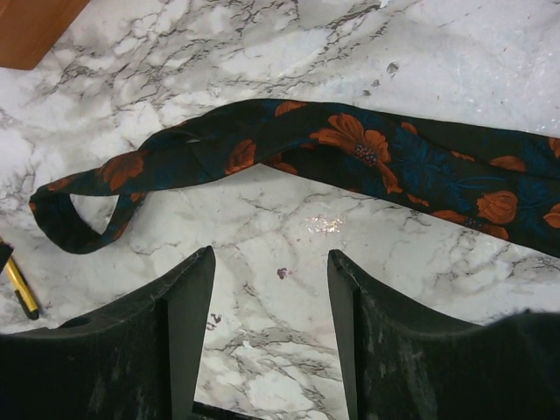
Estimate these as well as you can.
Q: Is point 535,304 at less than 110mm from the camera?
(A) Yes (B) No
A: (B)
Q: Is point 181,185 less than 310mm out from the lens?
(A) Yes (B) No
A: (A)
Q: Tell me if point 461,200 is beyond 100mm from the camera.
(A) No (B) Yes
A: (B)
Q: Looking at this photo, what's the depth of point 336,16?
(A) 203mm (B) 132mm (C) 56mm (D) 86mm
A: (A)
Q: Give me the depth of point 410,117.
(A) 197mm (B) 350mm (C) 110mm
A: (A)
